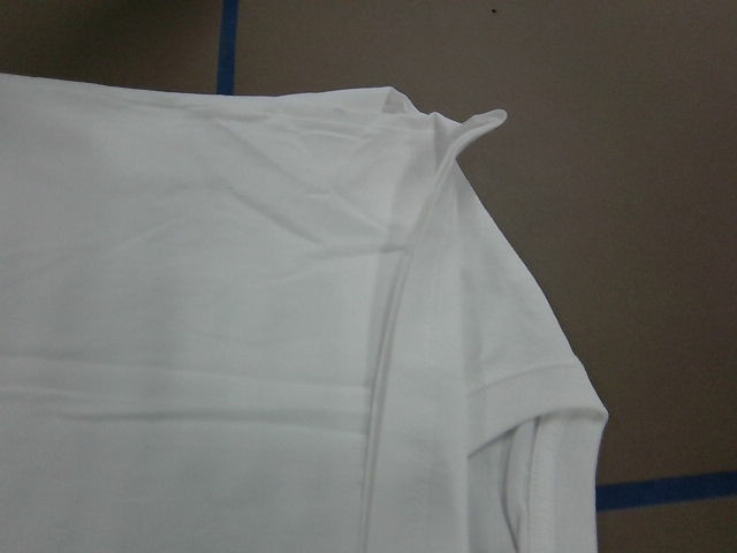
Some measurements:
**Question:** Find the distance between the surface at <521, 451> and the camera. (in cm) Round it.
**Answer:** about 23 centimetres

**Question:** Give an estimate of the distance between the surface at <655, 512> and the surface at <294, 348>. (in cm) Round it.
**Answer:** about 17 centimetres

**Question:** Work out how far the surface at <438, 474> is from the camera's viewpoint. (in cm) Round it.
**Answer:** about 22 centimetres

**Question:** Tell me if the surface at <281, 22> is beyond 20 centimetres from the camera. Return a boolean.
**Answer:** true

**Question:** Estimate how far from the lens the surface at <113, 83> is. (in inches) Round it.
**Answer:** about 12 inches

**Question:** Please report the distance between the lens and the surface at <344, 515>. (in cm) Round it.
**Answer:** about 21 centimetres

